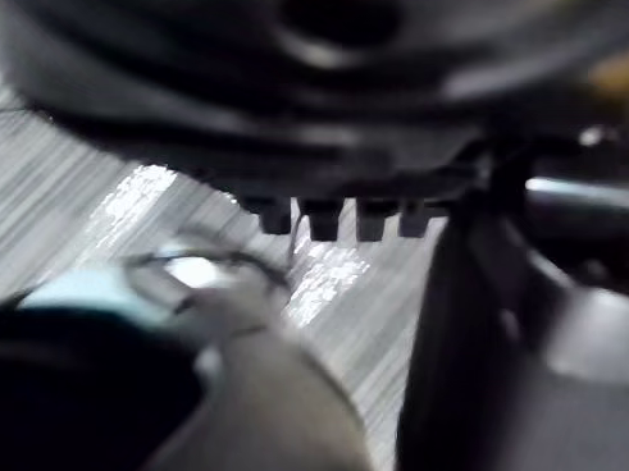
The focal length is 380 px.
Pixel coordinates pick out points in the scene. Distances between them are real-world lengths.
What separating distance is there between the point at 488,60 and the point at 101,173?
71.3 centimetres

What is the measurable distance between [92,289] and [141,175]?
544 mm

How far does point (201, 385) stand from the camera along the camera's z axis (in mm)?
119

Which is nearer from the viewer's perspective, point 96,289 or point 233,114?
point 233,114

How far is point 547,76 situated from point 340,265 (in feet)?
2.005

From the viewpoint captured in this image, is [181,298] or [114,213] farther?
[114,213]

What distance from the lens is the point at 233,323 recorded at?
7.40 inches

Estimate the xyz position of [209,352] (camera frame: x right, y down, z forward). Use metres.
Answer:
(-0.037, 0.042, 0.139)

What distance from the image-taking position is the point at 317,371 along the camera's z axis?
174 millimetres

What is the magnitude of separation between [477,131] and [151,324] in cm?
13.3

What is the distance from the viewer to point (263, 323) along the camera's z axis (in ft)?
0.684

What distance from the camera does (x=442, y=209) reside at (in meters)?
0.082

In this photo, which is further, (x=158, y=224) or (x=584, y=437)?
(x=158, y=224)

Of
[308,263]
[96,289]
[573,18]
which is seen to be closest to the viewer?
[573,18]

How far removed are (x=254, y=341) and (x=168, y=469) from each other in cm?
8.1

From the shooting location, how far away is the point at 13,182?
657 mm

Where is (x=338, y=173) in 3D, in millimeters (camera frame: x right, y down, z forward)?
(4, -11, 65)

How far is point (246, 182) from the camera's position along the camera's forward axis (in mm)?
73

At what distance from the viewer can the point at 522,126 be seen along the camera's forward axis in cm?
5.1

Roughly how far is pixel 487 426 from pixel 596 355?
20mm

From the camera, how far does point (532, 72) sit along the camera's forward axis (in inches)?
1.77

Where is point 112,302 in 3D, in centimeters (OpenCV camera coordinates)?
(-7.6, 2.6, 15.4)

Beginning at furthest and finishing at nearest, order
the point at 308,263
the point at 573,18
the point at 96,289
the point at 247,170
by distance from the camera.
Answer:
the point at 308,263, the point at 96,289, the point at 247,170, the point at 573,18
